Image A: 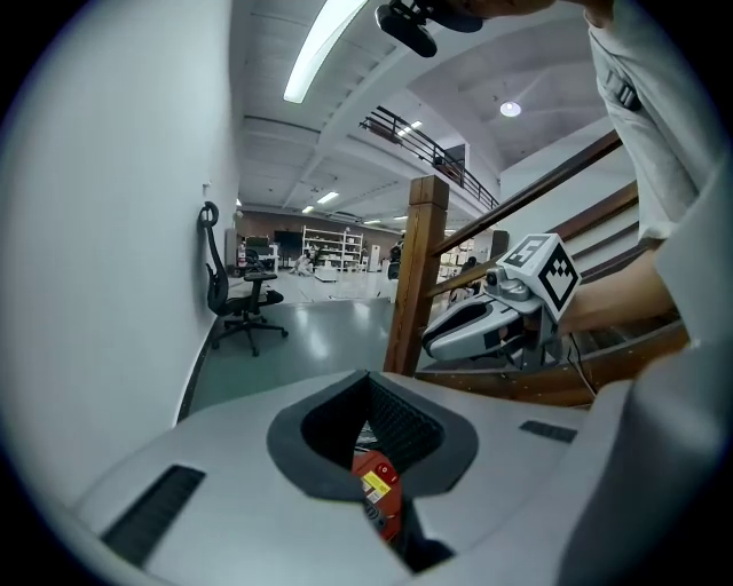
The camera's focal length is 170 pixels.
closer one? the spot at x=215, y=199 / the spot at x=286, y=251 The spot at x=215, y=199 is in front.
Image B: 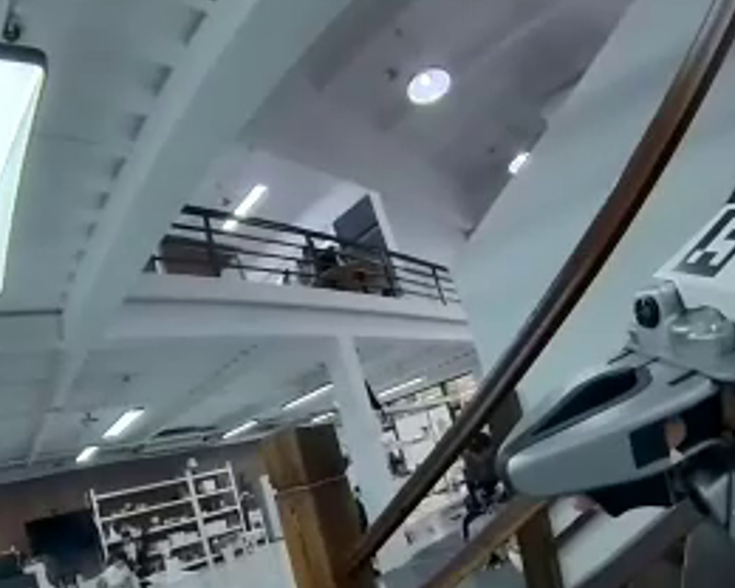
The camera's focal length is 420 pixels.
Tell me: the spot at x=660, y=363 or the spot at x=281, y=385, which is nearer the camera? I'd say the spot at x=660, y=363.
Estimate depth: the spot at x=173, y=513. The camera is 5.03 meters from the spot at x=173, y=513.
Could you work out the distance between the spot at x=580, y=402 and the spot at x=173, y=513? Around 6.30 meters, point to point.
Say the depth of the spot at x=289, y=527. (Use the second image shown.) Around 0.98 meters.
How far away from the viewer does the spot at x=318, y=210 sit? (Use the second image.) I'd say 6.87 meters.
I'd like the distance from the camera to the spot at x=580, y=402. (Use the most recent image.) The depth is 0.22 meters.
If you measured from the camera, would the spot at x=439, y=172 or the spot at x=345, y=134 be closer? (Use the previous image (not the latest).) I'd say the spot at x=345, y=134.
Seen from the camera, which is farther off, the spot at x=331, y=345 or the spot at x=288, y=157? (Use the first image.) The spot at x=288, y=157 is the more distant one.
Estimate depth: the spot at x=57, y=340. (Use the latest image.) The depth is 2.42 meters.
